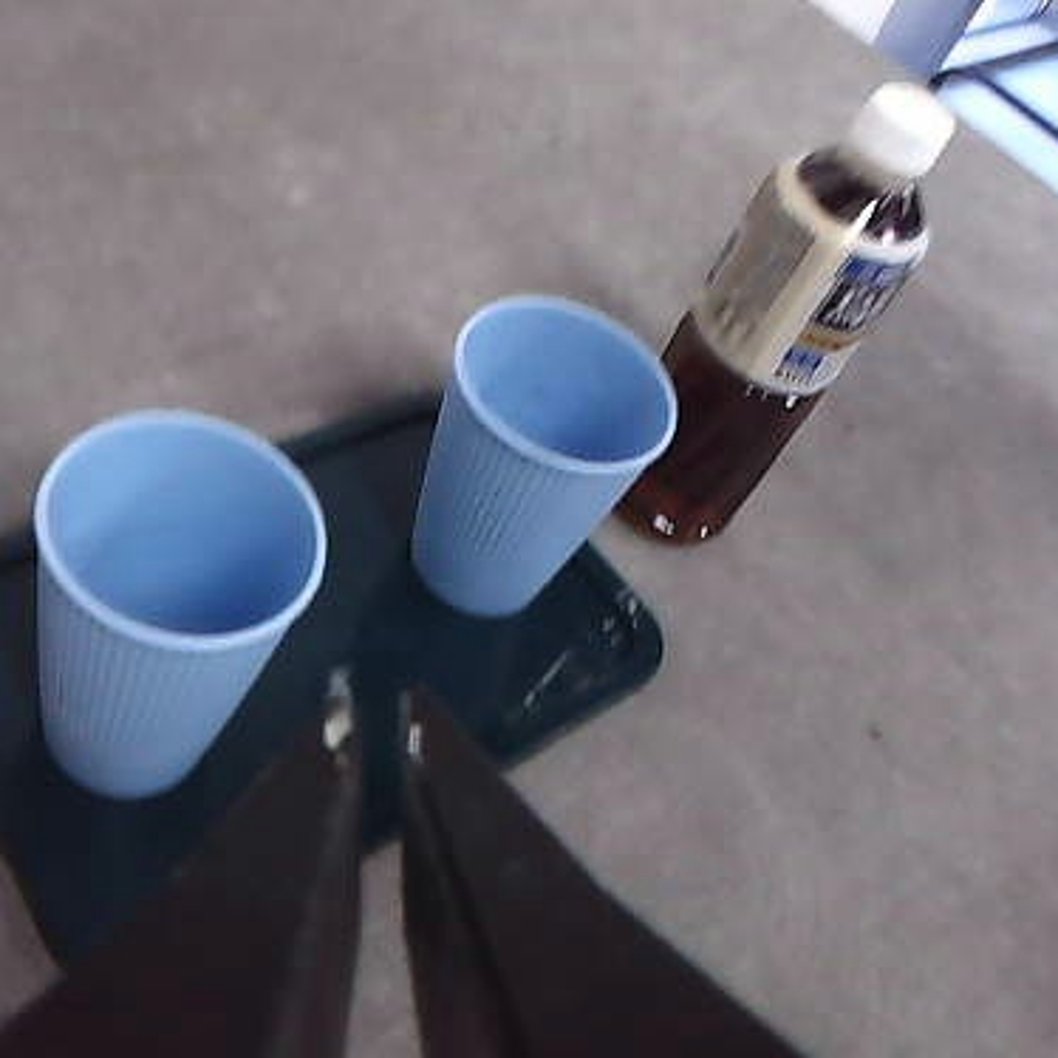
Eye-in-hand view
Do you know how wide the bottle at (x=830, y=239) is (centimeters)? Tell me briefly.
The bottle at (x=830, y=239) is roughly 6.0 centimeters across.
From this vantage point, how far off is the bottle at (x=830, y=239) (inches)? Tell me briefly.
From the viewpoint of this photo, the bottle at (x=830, y=239) is 18.1 inches away.
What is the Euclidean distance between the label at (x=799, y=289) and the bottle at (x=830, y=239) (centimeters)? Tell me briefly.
A string stretched from the label at (x=799, y=289) to the bottle at (x=830, y=239) would measure 2.4 centimeters.
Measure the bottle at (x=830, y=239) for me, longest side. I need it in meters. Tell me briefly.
From one end to the other, the bottle at (x=830, y=239) is roughly 0.219 meters.
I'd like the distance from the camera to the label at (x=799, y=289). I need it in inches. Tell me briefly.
The label at (x=799, y=289) lies at roughly 18.8 inches from the camera.
